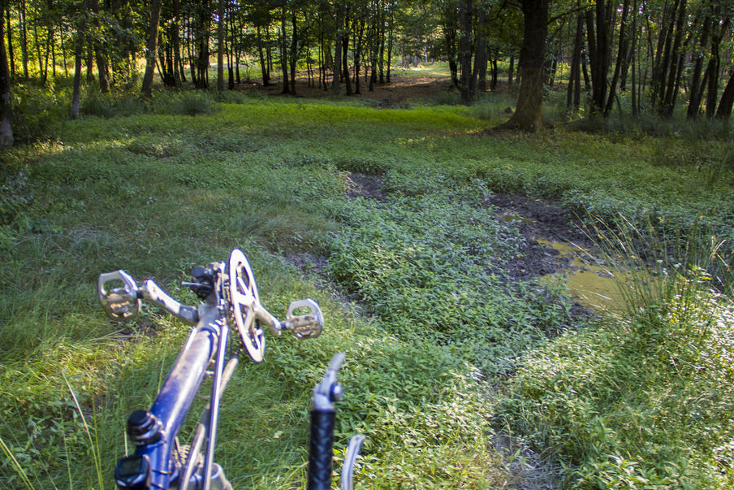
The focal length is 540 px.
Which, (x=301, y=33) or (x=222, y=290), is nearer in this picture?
(x=222, y=290)

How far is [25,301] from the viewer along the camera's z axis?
3765mm

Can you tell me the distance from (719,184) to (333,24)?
2449 cm

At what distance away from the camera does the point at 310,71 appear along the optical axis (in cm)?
3882

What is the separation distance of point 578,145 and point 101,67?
14.9 m

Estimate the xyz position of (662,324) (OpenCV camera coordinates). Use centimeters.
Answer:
(229, 62, 427)

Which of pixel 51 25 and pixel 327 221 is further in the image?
pixel 51 25

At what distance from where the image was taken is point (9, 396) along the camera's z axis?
2.81 meters

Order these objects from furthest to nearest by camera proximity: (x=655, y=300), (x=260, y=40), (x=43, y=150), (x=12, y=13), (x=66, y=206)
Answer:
(x=260, y=40), (x=12, y=13), (x=43, y=150), (x=66, y=206), (x=655, y=300)

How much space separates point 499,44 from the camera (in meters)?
30.2

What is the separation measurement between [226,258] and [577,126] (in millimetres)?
14134

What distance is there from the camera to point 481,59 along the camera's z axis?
2992 centimetres

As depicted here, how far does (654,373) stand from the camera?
12.5ft

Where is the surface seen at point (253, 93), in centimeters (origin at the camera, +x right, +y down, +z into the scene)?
(-630, -835, 2990)

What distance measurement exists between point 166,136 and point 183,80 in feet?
79.8

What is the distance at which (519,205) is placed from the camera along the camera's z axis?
8.89 metres

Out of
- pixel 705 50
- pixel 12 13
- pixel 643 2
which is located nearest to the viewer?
pixel 12 13

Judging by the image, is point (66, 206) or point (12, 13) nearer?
point (66, 206)

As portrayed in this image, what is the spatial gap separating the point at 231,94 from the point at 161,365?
22226mm

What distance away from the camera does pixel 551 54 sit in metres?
32.8

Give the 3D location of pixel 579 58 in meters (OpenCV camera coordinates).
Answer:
(9.44, -8.31, 24.74)

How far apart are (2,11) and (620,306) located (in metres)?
10.0

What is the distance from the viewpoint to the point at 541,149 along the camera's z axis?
41.3 feet
